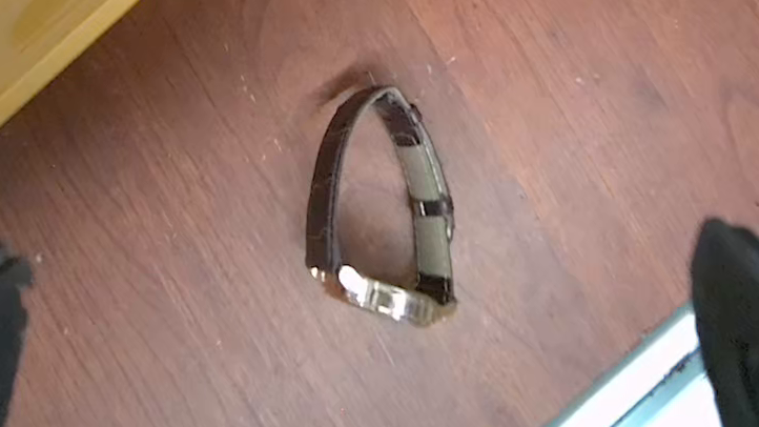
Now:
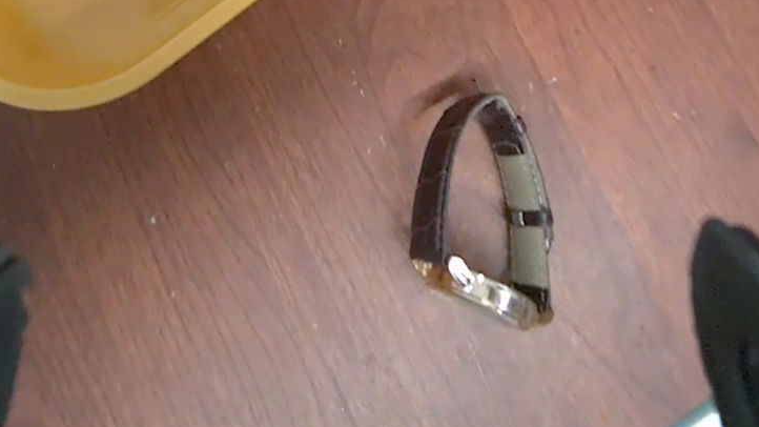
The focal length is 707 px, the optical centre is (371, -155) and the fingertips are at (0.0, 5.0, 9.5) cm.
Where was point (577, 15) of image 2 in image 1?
out of view
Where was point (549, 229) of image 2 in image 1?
[450, 217]
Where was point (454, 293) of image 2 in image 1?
[352, 303]
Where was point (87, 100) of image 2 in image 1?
out of view
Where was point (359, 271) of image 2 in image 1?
[260, 281]
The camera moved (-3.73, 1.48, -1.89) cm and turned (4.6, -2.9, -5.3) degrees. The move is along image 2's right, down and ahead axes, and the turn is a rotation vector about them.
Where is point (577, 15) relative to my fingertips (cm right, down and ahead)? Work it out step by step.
Match in image 1: out of view, so can't triangulate
Estimated depth ≈ 29.8 cm
Right of the camera ≈ 8.7 cm
Down from the camera ≈ 6.7 cm
Offset = (right, down, depth) - fingertips = (8.7, 6.7, 29.8) - (0.0, 5.0, 9.5) = (8.7, 1.7, 20.3) cm
Between the fingers? no
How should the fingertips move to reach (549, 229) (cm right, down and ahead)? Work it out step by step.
Match in image 1: (450, 217)
Lens distortion: small
Without the rotation = (450, 217) rotated by (-4.6, 2.9, 5.3) degrees = (452, 303)
Disparity in x = 452 - 549 = -97 px
Pixels from centre = 452 - 371 = 81 px
Depth = (focal length · move right - pixels from centre · move ahead) / disparity = (707 · (-3.73) - 81 · (-1.89)) / (-97) = (-2637.11 - (-153.09)) / (-97) = -2484.02 / (-97) = 25.6 cm
Right of the camera ≈ 6.5 cm
Down from the camera ≈ 13.0 cm
Offset = (right, down, depth) - fingertips = (6.5, 13.0, 25.6) - (0.0, 5.0, 9.5) = (6.5, 8.0, 16.1) cm
Between the fingers? no
